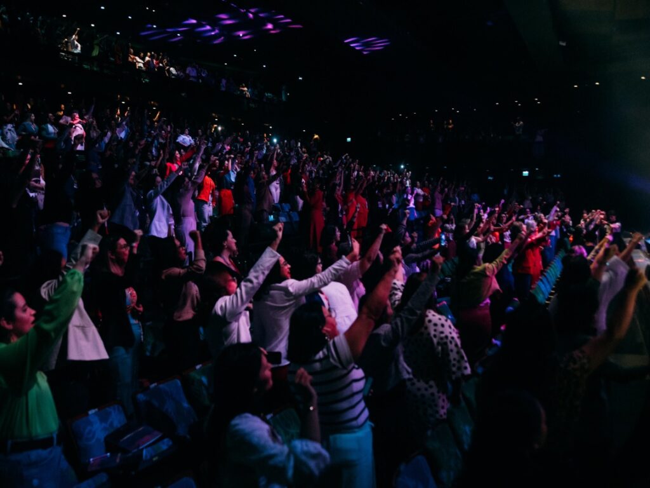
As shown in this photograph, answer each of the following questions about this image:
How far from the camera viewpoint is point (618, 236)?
11.0m

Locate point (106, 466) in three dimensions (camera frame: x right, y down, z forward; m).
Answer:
(-1.02, 1.04, 2.54)

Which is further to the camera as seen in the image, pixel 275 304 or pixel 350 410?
pixel 275 304

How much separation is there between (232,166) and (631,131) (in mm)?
16471

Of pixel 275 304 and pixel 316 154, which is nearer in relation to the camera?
pixel 275 304

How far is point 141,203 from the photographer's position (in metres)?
6.68

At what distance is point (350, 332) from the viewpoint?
7.38ft

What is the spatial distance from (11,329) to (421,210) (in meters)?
12.1

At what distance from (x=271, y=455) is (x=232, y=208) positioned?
7.38 meters

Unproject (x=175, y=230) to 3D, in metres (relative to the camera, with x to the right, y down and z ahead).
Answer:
(-1.93, -0.18, 7.00)

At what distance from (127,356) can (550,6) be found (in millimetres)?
11790

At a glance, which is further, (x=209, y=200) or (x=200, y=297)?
(x=209, y=200)

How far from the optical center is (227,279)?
3484mm

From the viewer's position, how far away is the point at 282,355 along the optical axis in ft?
10.7

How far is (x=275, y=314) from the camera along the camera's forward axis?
127 inches

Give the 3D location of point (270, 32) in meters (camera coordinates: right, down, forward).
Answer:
(-1.71, -6.66, 17.08)

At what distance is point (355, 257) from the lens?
3.41 m

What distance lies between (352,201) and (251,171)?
2373 millimetres

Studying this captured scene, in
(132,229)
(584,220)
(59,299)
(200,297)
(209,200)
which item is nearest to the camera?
(59,299)

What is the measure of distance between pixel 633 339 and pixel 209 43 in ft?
64.0

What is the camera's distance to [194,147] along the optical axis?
30.3 ft

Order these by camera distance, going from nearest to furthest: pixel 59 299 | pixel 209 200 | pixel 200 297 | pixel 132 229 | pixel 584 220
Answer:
pixel 59 299, pixel 200 297, pixel 132 229, pixel 209 200, pixel 584 220

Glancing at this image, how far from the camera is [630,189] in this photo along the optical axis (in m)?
20.6
